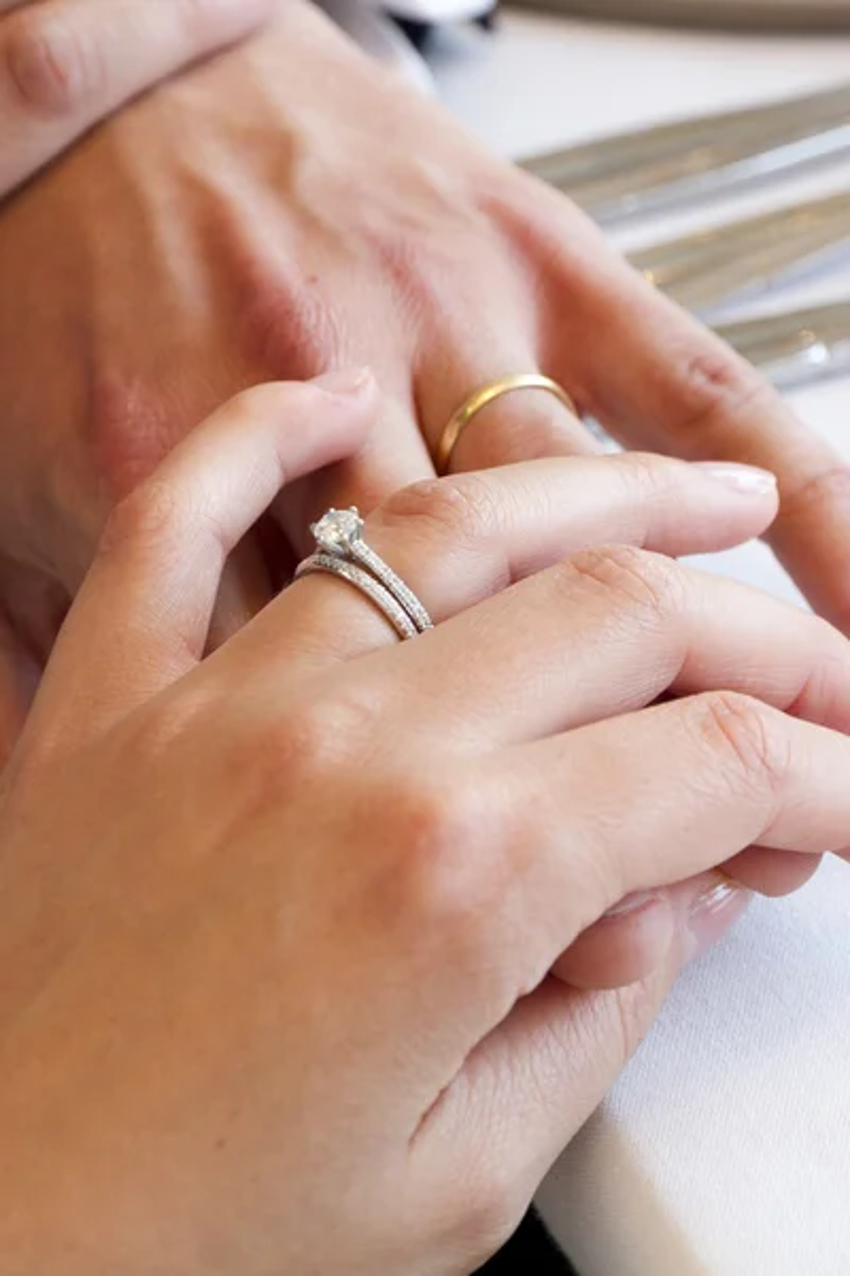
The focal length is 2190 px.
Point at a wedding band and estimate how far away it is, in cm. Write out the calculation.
Pixel: (489, 398)
Edges: (434, 454), (549, 377)
Apparent size = √((549 - 434)² + (454 - 377)²) = 138 px
True size ≈ 1.9 cm
Depth = focal length × true size / apparent size = 2190 × 1.9 / 138 = 30.2 cm
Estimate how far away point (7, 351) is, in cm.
33.2
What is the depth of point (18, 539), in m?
0.336
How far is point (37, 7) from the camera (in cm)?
33.9
